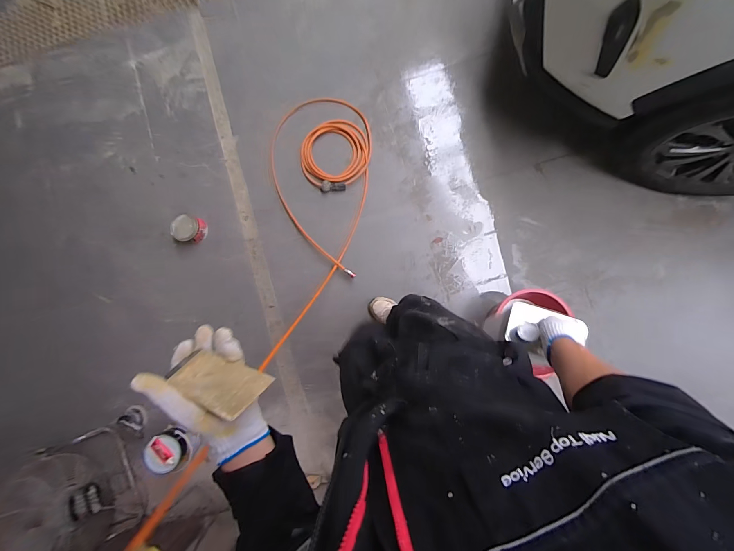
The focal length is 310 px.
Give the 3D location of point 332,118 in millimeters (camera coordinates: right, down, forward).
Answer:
(-161, -730, 1456)

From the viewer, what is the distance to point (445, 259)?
1.42 m

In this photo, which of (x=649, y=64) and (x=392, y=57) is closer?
(x=649, y=64)

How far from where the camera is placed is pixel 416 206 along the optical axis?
145.5 centimetres

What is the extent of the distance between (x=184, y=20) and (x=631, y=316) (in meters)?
2.50

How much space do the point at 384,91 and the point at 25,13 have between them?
5.972 feet

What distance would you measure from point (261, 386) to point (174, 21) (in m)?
1.98

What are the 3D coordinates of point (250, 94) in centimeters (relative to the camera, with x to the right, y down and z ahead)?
(-56.9, -88.3, 152.6)

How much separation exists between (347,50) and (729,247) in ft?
6.12

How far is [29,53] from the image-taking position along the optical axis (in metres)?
1.62

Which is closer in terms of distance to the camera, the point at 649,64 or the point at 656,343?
the point at 649,64

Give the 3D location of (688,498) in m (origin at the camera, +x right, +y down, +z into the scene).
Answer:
(0.170, 0.117, 0.164)

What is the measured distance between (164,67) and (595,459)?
6.908 feet

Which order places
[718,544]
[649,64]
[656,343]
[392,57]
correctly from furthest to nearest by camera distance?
[392,57]
[656,343]
[649,64]
[718,544]

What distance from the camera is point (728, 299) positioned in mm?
1288

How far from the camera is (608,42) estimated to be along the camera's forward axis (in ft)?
2.95

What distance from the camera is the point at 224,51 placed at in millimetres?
1555

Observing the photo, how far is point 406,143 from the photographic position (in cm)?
144.2

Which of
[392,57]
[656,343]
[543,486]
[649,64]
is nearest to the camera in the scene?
[543,486]

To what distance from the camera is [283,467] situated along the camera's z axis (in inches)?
17.65

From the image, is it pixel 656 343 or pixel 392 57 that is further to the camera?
pixel 392 57

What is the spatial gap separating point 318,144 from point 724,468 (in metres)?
1.52

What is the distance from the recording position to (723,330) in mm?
1301
